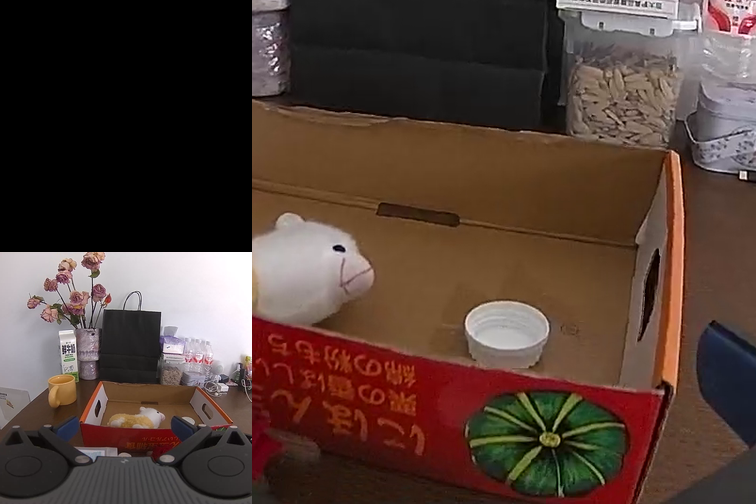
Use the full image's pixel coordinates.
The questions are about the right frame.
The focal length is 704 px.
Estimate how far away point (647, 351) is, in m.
0.270
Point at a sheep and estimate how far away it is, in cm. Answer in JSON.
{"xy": [253, 270], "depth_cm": 31.2}
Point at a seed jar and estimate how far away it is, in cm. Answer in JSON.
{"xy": [620, 82], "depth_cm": 58.9}
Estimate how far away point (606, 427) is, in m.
0.226
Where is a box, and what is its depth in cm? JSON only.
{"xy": [376, 406], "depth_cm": 25.1}
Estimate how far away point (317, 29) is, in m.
0.669
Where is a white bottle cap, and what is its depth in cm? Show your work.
Pixel: (505, 332)
Edges: (463, 331), (548, 338)
Apparent size = √((548 - 463)² + (338 - 331)²) = 85 px
Actual size ≈ 4.1 cm
Depth = focal length · actual size / apparent size = 704 · 4.1 / 85 = 34.0 cm
